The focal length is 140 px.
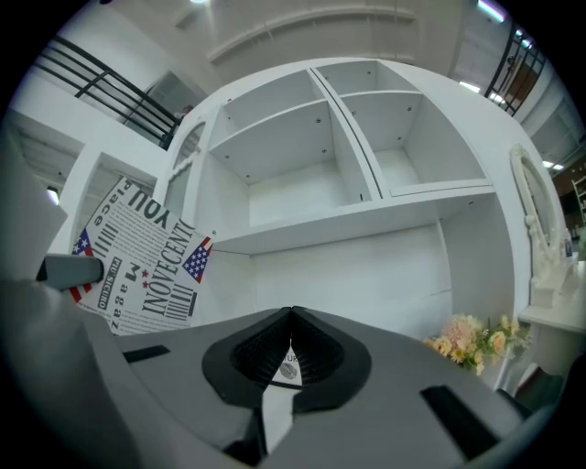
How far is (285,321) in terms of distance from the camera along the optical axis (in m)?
0.094

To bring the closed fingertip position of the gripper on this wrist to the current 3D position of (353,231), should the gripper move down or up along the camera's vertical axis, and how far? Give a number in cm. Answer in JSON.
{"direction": "up", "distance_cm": 6.8}

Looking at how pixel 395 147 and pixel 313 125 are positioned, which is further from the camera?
pixel 395 147

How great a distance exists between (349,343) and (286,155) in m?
0.522

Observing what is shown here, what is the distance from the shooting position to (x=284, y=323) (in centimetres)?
9.3

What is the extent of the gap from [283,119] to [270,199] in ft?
0.965

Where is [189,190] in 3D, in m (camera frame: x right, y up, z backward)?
(-0.303, 0.137, -0.328)

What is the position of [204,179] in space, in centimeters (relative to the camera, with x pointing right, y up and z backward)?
(-26.2, 16.8, -34.4)

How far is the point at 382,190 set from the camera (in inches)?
7.48

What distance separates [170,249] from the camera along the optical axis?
151 mm

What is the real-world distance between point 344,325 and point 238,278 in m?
0.418

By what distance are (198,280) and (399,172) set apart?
2.124 feet

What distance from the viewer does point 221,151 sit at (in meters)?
0.377

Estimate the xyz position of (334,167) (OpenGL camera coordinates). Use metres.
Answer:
(0.153, 0.268, -0.479)

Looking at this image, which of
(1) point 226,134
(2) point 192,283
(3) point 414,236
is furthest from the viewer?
(1) point 226,134

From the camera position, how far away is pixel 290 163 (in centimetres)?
48.7

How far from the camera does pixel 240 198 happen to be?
51.4 cm

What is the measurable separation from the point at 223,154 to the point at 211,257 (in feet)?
1.112

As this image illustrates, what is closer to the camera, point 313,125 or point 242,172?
point 313,125

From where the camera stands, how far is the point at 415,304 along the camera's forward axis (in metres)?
0.318

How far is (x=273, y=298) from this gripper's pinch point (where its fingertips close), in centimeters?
39.4

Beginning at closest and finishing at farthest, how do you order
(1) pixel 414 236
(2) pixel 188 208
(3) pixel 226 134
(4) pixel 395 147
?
1. (2) pixel 188 208
2. (1) pixel 414 236
3. (4) pixel 395 147
4. (3) pixel 226 134

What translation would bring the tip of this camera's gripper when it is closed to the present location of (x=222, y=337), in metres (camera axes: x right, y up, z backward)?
(-0.029, 0.002, 0.050)

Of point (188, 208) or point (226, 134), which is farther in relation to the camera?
point (226, 134)

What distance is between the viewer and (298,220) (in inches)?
8.84

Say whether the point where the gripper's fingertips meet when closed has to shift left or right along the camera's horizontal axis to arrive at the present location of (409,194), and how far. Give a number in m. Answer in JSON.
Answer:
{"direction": "right", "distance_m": 0.190}

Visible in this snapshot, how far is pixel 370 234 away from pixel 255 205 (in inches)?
17.51
